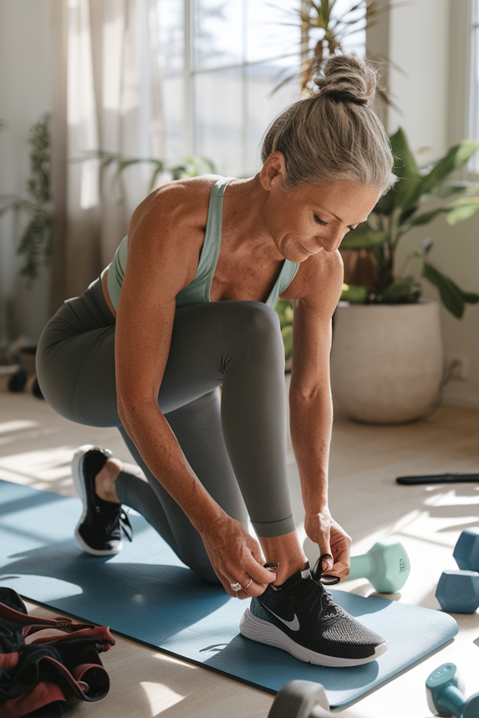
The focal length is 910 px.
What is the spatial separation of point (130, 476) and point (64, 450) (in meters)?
1.05

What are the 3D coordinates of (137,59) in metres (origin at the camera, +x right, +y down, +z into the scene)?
(-0.47, -1.39, 4.21)

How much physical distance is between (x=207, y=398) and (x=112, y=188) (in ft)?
9.74

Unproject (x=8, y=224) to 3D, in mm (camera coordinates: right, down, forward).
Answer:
(-1334, -779, 5272)

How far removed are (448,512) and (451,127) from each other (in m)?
1.85

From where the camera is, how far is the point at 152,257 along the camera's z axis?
126cm

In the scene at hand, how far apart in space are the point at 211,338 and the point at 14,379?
8.64 ft

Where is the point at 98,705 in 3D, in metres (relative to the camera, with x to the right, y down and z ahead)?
(-0.19, 0.46, 1.21)

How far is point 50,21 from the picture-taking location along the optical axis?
4.69m

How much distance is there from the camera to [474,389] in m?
3.34

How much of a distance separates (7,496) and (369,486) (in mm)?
886

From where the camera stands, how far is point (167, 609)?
1509 mm

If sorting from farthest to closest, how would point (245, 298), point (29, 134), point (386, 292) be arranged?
point (29, 134)
point (386, 292)
point (245, 298)

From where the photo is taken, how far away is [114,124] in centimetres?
435

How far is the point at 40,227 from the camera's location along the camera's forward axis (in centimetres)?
476

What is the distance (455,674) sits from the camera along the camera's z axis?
113 cm

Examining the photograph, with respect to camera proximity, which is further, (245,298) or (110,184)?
(110,184)

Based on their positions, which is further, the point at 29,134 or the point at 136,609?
the point at 29,134

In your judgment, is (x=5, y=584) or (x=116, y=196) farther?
(x=116, y=196)

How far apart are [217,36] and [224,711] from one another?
362cm

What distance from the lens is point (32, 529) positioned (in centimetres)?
195

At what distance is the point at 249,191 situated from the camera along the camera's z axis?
1.33 meters

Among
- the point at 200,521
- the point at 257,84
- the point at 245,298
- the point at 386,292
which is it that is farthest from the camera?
the point at 257,84
